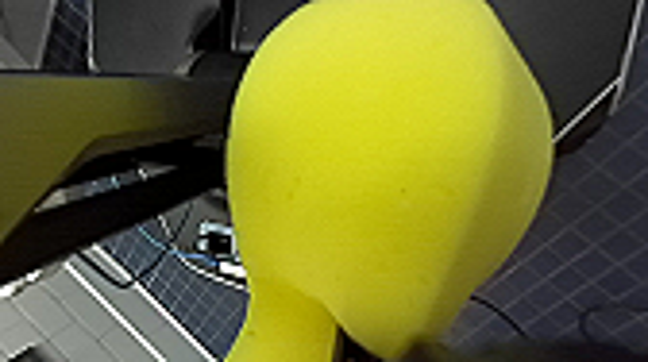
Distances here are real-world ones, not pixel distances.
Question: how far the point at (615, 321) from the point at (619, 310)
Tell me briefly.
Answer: That's roughly 22 mm.

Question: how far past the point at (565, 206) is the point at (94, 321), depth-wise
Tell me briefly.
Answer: by 569 mm

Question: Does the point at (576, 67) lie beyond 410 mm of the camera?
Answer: Nope.

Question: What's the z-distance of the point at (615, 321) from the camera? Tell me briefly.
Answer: Roughly 580 mm.

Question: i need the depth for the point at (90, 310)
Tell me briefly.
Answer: 1163 mm.

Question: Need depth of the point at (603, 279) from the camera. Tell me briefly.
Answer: Approximately 571 mm.

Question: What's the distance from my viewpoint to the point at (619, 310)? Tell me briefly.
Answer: The camera is 577 mm from the point at (619, 310).

